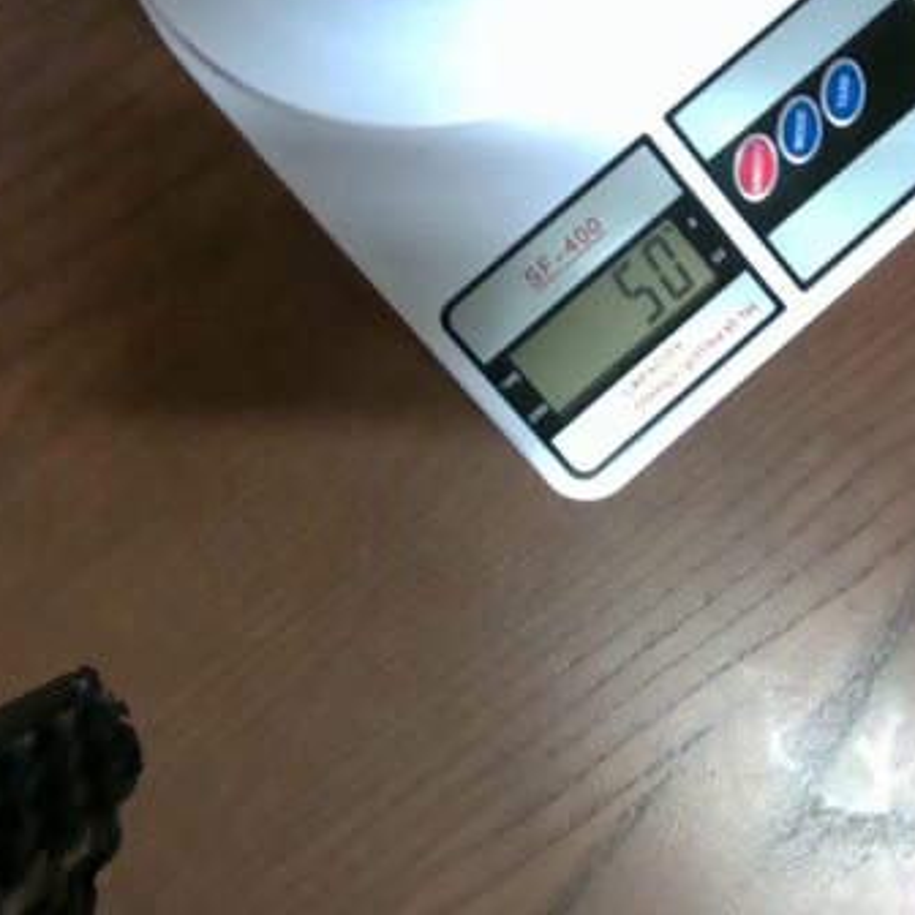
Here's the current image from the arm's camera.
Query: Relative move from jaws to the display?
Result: 1.0 in to the right / 0.3 in up / 5.5 in forward.
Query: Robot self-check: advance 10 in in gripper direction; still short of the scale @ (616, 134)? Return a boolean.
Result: False
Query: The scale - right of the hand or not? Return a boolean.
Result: True
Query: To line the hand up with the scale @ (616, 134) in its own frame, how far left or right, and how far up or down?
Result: 0.6 in to the right / 1.6 in up.
